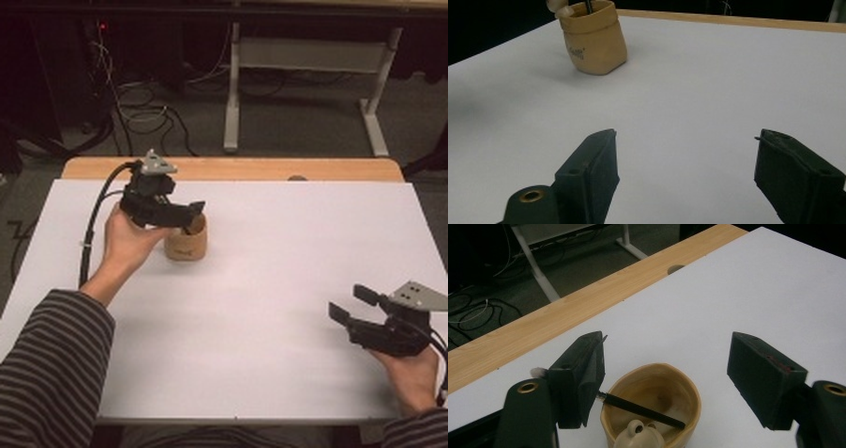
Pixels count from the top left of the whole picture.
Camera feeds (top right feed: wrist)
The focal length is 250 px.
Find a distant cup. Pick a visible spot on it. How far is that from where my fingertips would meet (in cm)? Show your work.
Where the fingertips would meet: at (685, 152), depth ≈ 11.2 cm
Distant cup: at (594, 38), depth ≈ 30.7 cm
Forward = object depth − fingertip depth = 30.7 − 11.2 = 19.5 cm
Right of the fingertips ≈ -9.7 cm
Down from the fingertips ≈ -12.9 cm
Total distance = √(forward² + right² + down²) = √(19.5² + (-9.7)² + (-12.9)²) = 25.3 cm
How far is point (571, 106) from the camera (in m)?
0.292
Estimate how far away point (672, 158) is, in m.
0.207
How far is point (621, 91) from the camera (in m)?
0.300
